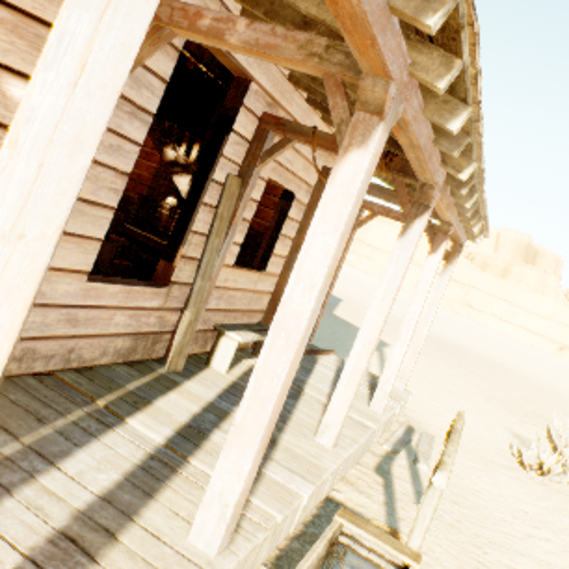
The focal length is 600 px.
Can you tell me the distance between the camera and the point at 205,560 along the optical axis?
10.6 feet

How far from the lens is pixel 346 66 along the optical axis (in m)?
3.14

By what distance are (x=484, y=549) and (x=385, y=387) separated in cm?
221

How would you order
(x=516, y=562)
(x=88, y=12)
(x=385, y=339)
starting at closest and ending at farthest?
(x=88, y=12)
(x=516, y=562)
(x=385, y=339)

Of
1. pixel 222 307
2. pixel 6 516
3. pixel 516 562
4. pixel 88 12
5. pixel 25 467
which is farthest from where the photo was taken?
pixel 222 307

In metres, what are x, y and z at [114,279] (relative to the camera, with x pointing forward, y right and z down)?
(5.18, -1.50, -0.07)

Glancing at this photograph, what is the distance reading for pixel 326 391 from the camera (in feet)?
26.2

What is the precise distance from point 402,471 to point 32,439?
512 centimetres

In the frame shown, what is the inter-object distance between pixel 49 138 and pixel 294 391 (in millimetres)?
6333

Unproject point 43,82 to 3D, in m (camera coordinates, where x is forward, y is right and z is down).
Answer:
(1.15, -0.49, -0.41)

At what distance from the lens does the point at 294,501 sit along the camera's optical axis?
4.37m

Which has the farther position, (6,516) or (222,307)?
(222,307)

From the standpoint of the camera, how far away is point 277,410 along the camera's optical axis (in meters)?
3.30

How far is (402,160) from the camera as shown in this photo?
18.4 ft

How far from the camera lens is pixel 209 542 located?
129 inches

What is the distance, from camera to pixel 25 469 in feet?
10.7

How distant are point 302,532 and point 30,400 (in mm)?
2354

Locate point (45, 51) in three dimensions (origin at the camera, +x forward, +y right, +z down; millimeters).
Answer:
(1132, -487, -476)

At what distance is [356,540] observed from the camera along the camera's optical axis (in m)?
4.26

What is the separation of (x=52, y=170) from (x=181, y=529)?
8.83 feet

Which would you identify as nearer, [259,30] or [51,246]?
[51,246]

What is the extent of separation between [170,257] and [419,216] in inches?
95.3

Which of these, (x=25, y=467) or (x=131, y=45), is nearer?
(x=131, y=45)
